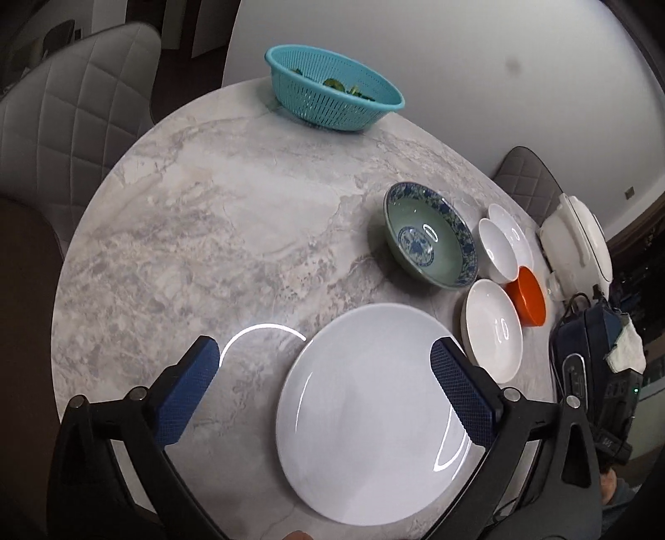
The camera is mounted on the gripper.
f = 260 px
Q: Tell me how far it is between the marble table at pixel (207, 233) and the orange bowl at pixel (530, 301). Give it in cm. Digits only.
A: 52.4
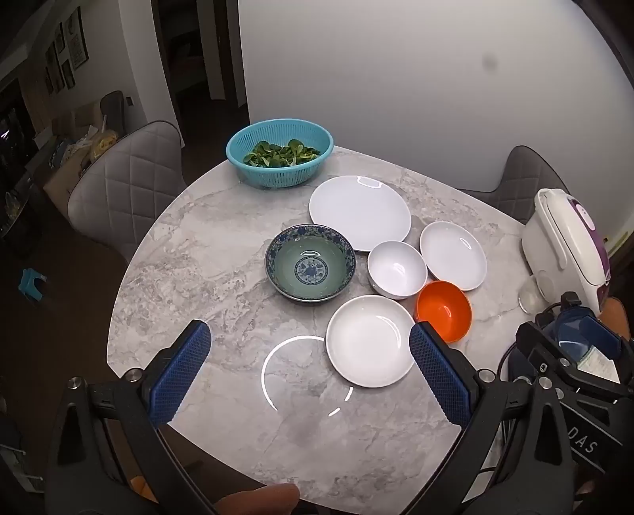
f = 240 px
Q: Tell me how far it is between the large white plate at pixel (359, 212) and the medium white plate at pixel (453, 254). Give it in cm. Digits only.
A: 23.1
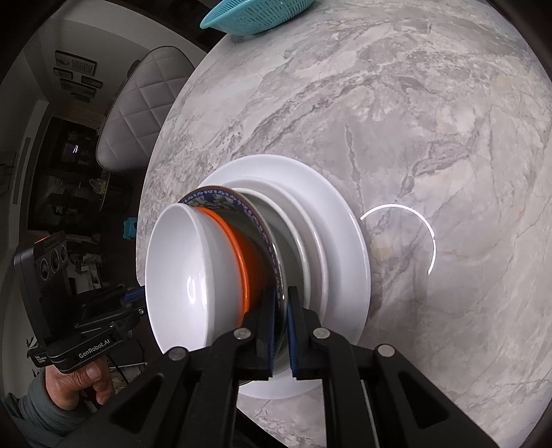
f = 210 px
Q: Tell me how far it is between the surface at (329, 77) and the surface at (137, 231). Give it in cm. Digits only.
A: 42.8
